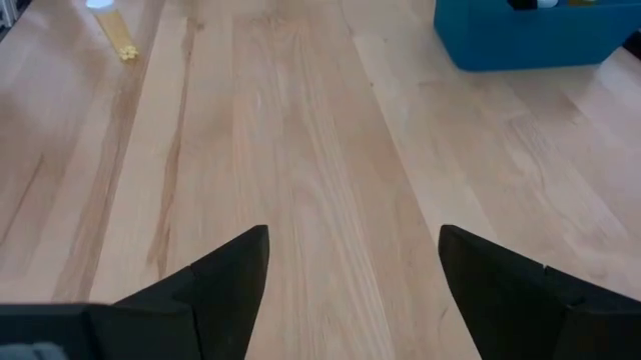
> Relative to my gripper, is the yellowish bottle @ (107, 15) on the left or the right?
Left, that's it.
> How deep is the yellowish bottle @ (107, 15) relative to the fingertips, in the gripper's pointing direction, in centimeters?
Approx. 26.3 cm.
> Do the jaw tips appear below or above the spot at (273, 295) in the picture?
The jaw tips appear above the spot at (273, 295) in the picture.
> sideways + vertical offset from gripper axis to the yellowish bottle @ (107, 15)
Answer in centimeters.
Go 22.5 cm to the left and 9.9 cm up.
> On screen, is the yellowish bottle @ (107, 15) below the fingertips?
No.
